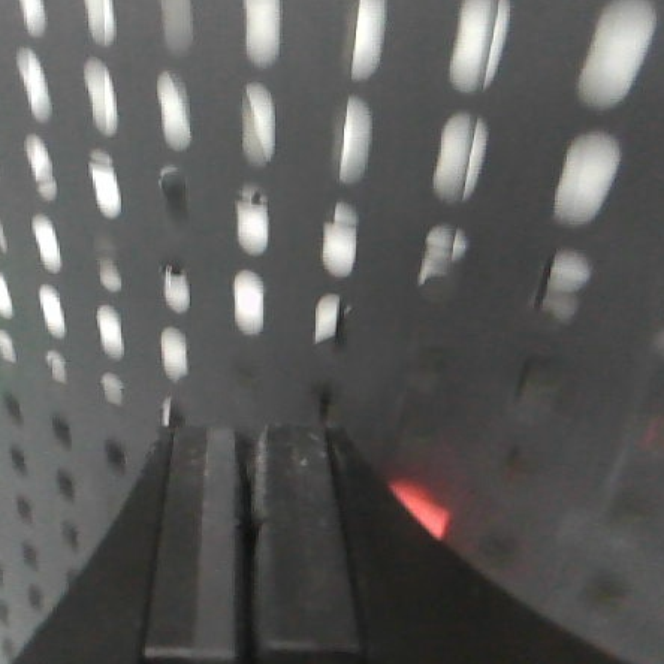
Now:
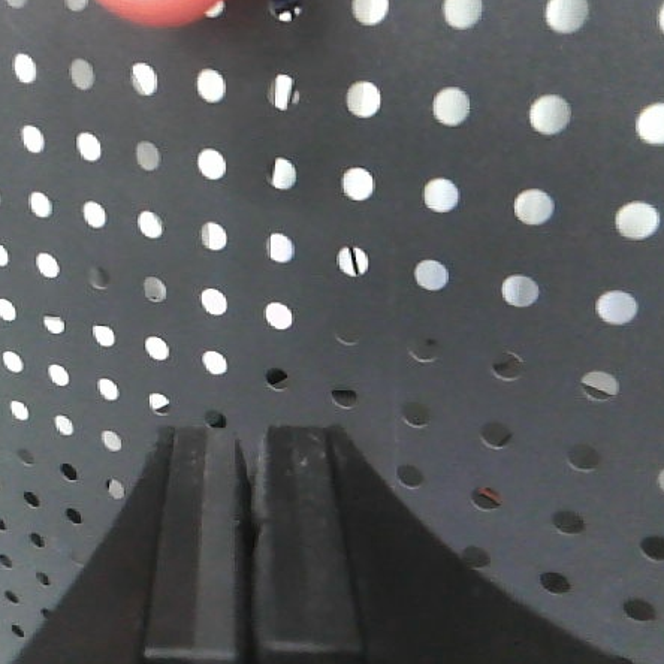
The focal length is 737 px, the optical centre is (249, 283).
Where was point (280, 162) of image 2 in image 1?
out of view
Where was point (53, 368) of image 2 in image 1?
[99, 247]
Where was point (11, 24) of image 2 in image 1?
out of view
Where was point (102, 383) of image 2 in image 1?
[165, 268]
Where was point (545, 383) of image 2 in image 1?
out of view
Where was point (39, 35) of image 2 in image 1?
out of view
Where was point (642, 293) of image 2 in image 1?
out of view
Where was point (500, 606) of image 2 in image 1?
on the gripper
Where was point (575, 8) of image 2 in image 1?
out of view
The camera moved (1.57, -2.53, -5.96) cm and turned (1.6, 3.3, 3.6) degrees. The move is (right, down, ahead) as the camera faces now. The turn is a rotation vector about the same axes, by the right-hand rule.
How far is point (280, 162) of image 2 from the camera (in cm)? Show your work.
In image 1: out of view, so can't triangulate
Depth by eye ≈ 16.1 cm
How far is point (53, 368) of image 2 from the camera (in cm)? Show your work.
In image 1: (99, 247)
Lens distortion: small
With the camera's turn undone = (99, 247) rotated by (-1.6, -3.3, -3.6) degrees = (53, 278)
Parallax in y = 278 - 368 = -90 px
Pixels from centre = 278 - 283 = -5 px
Depth = (focal length × move down - pixels from centre × move ahead) / parallax = (737 × (-2.53) - (-5) × (-5.96)) / (-90) = (-1864.61 - 29.8) / (-90) = -1894.41 / (-90) = 21.0 cm
